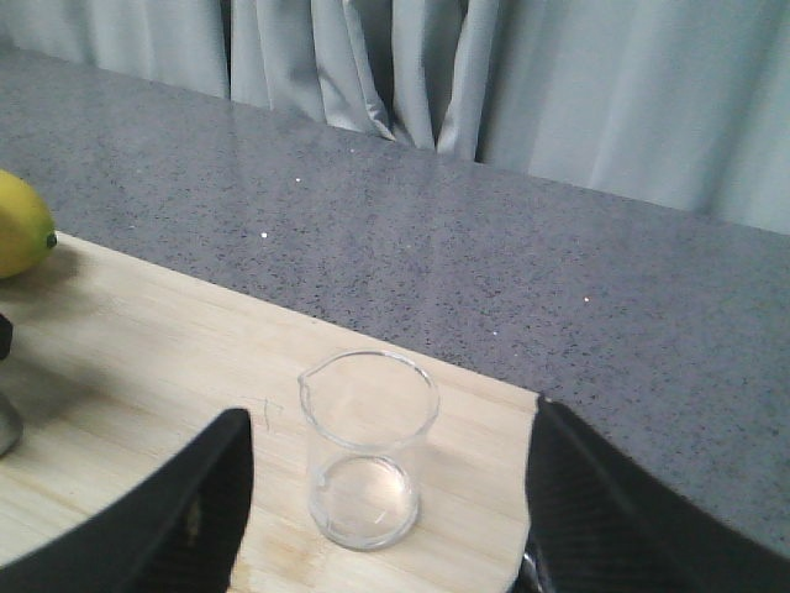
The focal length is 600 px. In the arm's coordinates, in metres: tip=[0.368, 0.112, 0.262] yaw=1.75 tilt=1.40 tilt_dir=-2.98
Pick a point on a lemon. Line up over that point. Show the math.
Lemon: pixel (29, 240)
Where the gripper would land: below the image
Offset right in the image ≈ -0.191 m
Offset up in the image ≈ 0.212 m
Image right, in the arm's axes = (cos(yaw), sin(yaw)) = (cos(1.75), sin(1.75)) = (-0.178, 0.984)
Image up, in the arm's axes = (-sin(yaw), cos(yaw)) = (-0.984, -0.178)
Move = offset right × image right + offset up × image up = -0.191 × (-0.178, 0.984) + 0.212 × (-0.984, -0.178) = (-0.175, -0.226) m
Goal = tip + move = (0.368, 0.112) + (-0.175, -0.226) = (0.193, -0.114) m
Distance to move = √((-0.175)² + (-0.226)²) = 0.286 m
Already lined up (within 0.02 m)? 0.286 ≥ 0.02, so no
